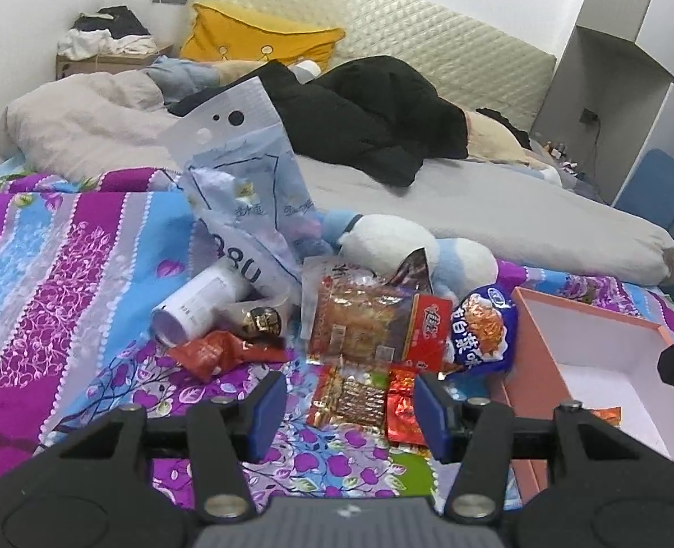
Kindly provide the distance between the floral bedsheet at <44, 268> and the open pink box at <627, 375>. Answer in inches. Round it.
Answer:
About 36 inches, straight-line.
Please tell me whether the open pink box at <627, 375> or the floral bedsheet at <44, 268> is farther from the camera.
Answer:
The open pink box, by depth.
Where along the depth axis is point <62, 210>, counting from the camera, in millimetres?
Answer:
That's 513 millimetres.
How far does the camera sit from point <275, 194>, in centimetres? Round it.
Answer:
Roughly 52 centimetres.
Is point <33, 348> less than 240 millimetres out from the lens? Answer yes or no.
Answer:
No.
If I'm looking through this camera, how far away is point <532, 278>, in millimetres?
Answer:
It's roughly 684 millimetres from the lens.
